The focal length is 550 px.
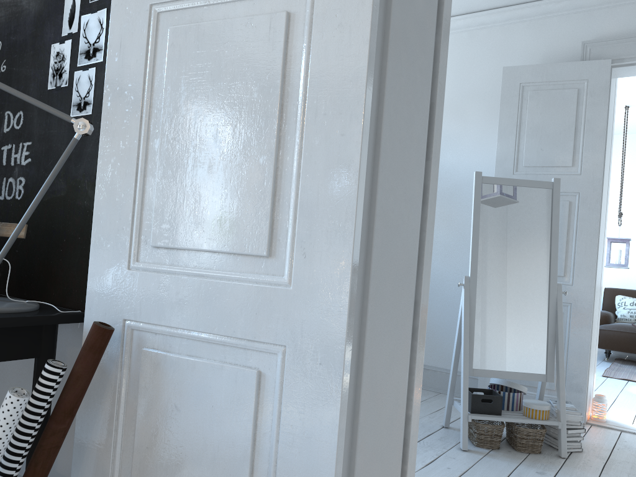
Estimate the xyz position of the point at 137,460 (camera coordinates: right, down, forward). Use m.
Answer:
(-0.40, 0.47, 1.21)

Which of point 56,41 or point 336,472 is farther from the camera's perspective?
point 56,41

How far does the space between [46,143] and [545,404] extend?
8.72ft

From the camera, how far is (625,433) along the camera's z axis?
3.42 meters

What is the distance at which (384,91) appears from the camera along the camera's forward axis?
3.56ft

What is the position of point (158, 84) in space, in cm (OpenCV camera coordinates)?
(-36, -37, 124)

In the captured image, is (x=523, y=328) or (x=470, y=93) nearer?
(x=523, y=328)

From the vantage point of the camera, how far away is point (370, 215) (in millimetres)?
1087

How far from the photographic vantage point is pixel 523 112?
12.3 ft

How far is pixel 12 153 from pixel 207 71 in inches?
37.6

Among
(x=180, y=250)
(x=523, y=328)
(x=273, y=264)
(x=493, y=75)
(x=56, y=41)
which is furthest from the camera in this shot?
(x=493, y=75)

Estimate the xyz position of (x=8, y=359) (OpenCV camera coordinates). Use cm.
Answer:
(-71, 25, 127)

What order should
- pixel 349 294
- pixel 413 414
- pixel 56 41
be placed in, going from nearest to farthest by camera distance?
1. pixel 349 294
2. pixel 413 414
3. pixel 56 41

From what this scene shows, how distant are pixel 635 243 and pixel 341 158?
23.3 ft

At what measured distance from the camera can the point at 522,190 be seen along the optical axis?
10.2 feet

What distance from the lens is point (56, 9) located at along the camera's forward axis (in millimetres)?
1669

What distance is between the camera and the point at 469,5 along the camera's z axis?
394 centimetres

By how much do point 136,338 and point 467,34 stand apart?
3.77 meters

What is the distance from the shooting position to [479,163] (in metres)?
4.05

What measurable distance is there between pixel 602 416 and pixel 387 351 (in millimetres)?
3093

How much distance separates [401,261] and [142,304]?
0.58m

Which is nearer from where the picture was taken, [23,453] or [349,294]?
[349,294]

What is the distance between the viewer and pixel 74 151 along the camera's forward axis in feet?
5.15
